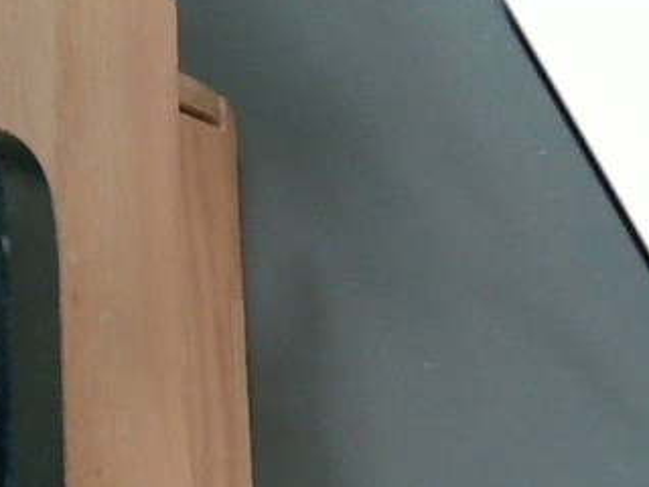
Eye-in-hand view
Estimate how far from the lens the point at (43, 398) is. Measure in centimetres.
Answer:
Estimated at 12.2 cm.
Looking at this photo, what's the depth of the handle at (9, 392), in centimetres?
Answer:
11.6 cm or so.
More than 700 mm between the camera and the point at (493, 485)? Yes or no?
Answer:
no
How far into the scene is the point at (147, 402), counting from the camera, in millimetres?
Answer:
It's about 238 mm away.
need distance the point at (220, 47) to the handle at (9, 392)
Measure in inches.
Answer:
About 13.0 in apart.
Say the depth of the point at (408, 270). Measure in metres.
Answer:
That's 0.378 m.
